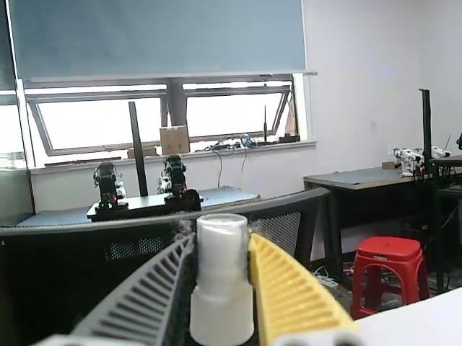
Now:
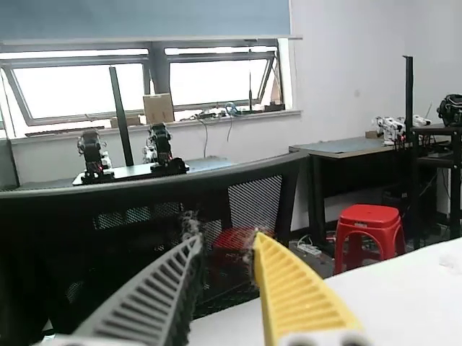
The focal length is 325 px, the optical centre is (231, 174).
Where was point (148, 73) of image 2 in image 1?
[165, 106]
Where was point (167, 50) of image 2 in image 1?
[184, 85]
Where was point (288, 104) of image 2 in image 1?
[303, 136]
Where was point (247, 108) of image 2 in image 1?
[262, 139]
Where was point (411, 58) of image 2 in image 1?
[427, 91]
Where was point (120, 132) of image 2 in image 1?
[136, 164]
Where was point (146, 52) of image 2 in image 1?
[165, 87]
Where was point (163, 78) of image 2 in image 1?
[180, 112]
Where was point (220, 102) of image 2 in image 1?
[235, 134]
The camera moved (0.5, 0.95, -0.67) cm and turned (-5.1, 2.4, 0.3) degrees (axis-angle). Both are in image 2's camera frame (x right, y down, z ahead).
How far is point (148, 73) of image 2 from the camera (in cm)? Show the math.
Match in image 1: (165, 106)
Lens distortion: small
With the camera's turn undone = (165, 106) rotated by (5.1, -2.4, -0.3) degrees = (149, 75)
Disparity in y = 75 − 73 = 2 px, too small to triangulate
Depth ≈ 188.9 cm
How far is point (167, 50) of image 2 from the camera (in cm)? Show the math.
Match in image 1: (184, 85)
Lens distortion: small
With the camera's turn undone = (184, 85) rotated by (5.1, -2.4, -0.3) degrees = (168, 53)
Disparity in y = 53 − 50 = 3 px, too small to triangulate
Depth ≈ 190.3 cm
